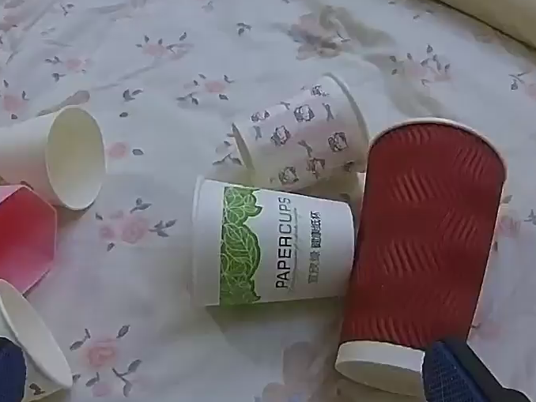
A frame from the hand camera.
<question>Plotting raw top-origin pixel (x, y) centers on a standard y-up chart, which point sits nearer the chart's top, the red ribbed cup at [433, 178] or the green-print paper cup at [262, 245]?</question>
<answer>the green-print paper cup</answer>
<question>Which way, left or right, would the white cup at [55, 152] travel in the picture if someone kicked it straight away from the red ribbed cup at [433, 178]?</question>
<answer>left</answer>
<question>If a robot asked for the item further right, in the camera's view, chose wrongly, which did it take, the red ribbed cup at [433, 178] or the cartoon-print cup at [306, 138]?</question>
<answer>the cartoon-print cup</answer>
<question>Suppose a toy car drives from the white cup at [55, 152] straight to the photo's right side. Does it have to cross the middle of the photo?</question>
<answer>yes</answer>
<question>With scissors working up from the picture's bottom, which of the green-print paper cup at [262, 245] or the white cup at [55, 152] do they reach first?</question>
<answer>the green-print paper cup</answer>
